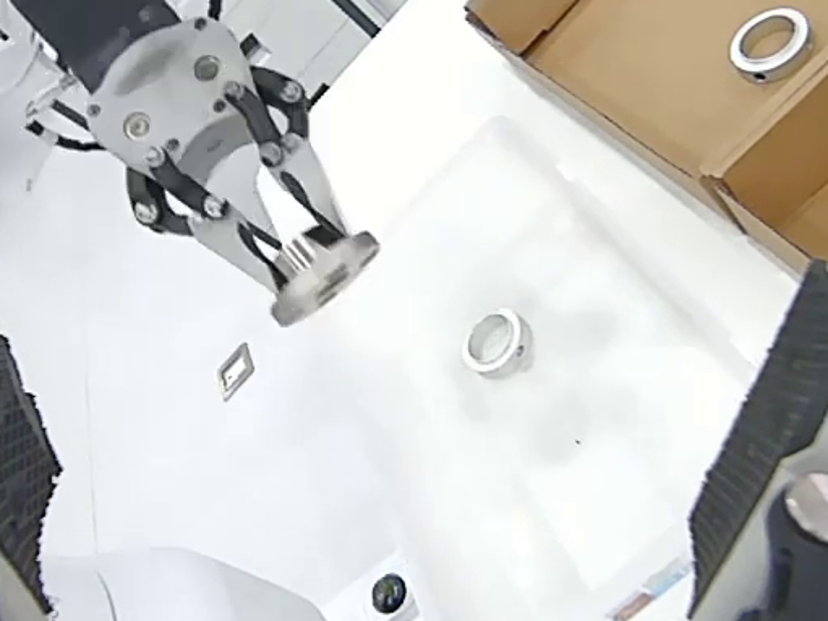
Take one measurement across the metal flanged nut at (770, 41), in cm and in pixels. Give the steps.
True size ≈ 5.4 cm
Edge pixels: (736, 67), (804, 16)
Size in the image = √((804 - 736)² + (67 - 16)²) = 85 px
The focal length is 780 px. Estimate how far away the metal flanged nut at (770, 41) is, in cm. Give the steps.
Depth = focal length · true size / size in the image = 780 · 5.4 / 85 = 49.6 cm
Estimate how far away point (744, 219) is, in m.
0.417
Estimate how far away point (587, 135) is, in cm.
58.1
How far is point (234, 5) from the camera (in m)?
1.031
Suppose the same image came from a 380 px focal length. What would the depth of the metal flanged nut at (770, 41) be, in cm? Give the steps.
Depth = focal length · true size / size in the image = 380 · 5.4 / 85 = 24.1 cm
